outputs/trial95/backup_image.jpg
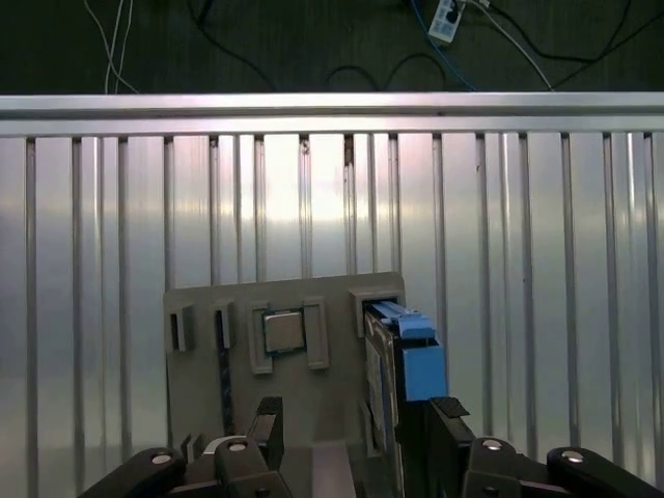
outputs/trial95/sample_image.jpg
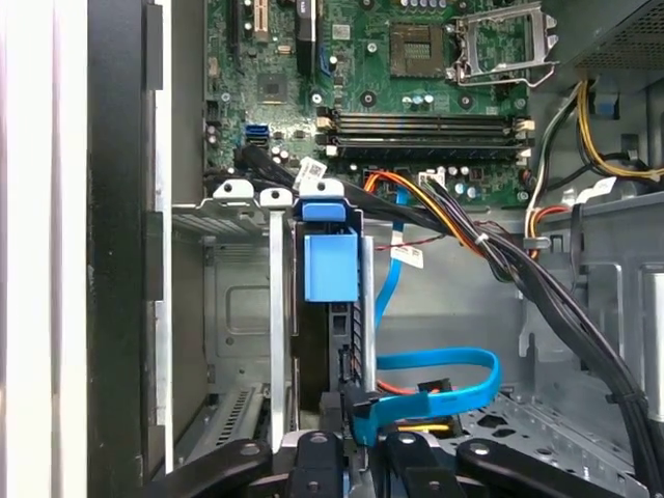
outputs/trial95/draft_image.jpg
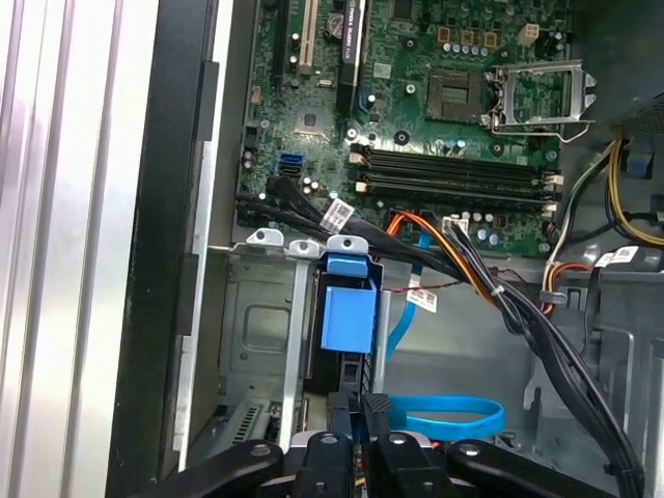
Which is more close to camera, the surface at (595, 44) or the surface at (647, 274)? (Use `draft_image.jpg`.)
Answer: The surface at (647, 274)
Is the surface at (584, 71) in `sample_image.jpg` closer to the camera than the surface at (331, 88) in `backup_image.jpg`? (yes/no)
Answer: Yes
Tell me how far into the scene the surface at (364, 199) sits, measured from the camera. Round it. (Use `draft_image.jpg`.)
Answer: Around 12 inches
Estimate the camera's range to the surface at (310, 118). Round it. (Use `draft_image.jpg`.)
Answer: Around 12 inches
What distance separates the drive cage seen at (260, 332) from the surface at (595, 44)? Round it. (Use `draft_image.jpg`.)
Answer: Around 13 inches
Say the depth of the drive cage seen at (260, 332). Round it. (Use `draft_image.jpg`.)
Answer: Around 13 inches
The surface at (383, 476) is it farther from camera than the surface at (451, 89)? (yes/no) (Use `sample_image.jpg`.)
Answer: No
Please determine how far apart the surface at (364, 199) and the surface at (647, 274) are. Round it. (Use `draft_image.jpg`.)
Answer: Around 7 inches
